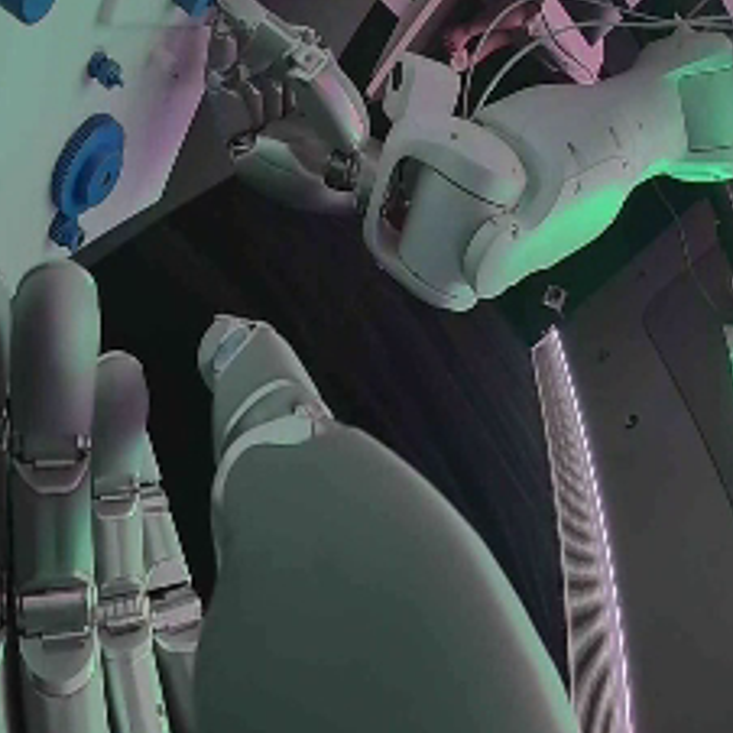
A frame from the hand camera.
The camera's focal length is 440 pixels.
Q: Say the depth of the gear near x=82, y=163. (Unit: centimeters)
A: I'd say 23.7 centimeters.
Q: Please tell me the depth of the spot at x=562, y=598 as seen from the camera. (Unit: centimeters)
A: It's 207.7 centimeters away.
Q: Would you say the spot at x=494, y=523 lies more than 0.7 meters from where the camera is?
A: Yes
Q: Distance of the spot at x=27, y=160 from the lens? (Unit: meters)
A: Approximately 0.196 meters.
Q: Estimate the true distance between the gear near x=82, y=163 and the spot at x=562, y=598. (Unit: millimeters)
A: My estimate is 2439 millimeters.
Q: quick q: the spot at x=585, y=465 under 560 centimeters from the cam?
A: Yes
